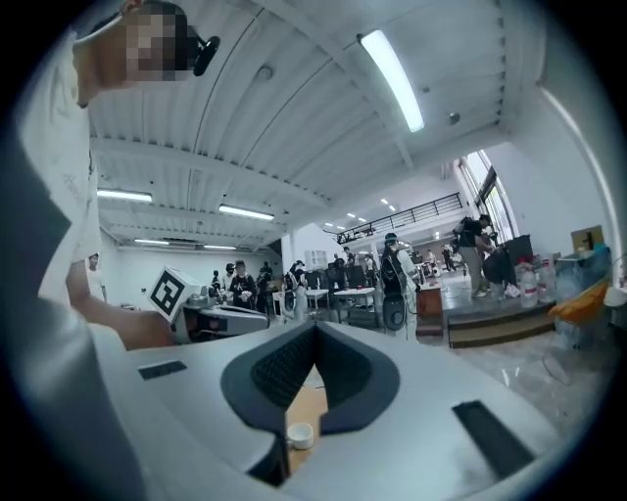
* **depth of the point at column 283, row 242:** 4.66 m
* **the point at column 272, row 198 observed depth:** 3.15 m
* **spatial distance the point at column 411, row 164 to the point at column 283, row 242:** 3.96 m
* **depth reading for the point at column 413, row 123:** 1.18 m
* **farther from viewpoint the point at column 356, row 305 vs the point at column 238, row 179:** the point at column 356, row 305
